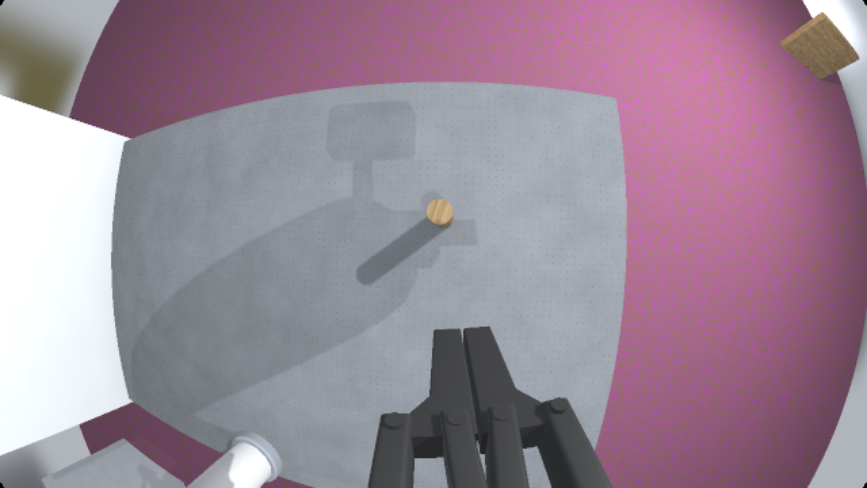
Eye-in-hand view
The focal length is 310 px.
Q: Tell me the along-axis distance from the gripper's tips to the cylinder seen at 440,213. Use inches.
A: 7.2 inches.
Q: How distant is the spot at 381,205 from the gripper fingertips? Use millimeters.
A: Something like 257 millimeters.
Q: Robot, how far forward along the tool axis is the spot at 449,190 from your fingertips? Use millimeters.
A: Approximately 246 millimeters.
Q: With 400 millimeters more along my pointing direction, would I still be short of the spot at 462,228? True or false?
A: false
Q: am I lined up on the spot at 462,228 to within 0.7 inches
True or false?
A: false
